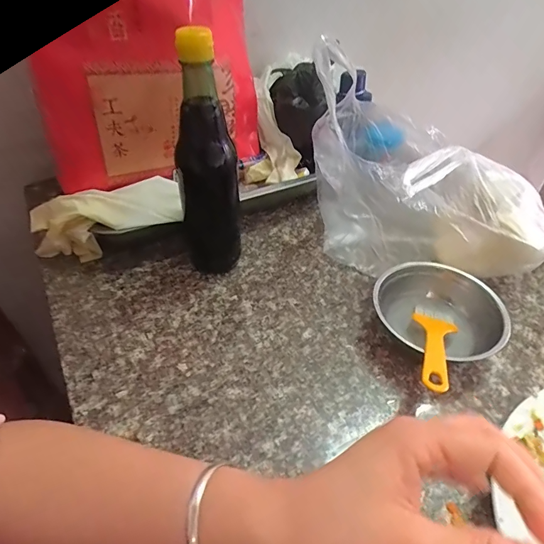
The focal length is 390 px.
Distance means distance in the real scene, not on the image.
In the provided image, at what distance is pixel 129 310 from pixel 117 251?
0.098 metres

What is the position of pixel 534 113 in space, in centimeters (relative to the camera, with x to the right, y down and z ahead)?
(81.1, -49.1, 121.0)

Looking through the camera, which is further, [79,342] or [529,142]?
[529,142]

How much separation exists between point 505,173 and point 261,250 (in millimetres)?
288

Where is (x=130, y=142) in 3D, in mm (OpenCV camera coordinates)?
(-171, -157, 474)

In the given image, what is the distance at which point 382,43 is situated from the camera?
80.7cm

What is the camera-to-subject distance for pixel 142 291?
43.6cm

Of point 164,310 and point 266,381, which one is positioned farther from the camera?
point 164,310

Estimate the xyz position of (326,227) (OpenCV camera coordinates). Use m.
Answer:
(0.071, -0.059, 0.511)

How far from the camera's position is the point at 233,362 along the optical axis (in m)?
0.368

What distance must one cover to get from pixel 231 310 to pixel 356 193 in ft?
0.578

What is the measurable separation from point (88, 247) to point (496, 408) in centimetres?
45.3

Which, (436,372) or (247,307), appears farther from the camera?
(247,307)

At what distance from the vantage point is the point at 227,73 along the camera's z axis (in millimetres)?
477

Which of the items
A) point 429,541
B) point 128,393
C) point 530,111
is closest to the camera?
point 429,541

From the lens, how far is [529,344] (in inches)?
15.21

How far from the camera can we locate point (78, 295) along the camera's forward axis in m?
0.429

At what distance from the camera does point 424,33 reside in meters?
0.847

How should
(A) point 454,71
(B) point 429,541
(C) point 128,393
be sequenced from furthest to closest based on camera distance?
(A) point 454,71, (C) point 128,393, (B) point 429,541

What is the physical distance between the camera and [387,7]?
29.20 inches

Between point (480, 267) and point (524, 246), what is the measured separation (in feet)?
0.164

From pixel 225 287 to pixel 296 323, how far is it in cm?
9.4

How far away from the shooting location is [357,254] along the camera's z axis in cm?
48.1
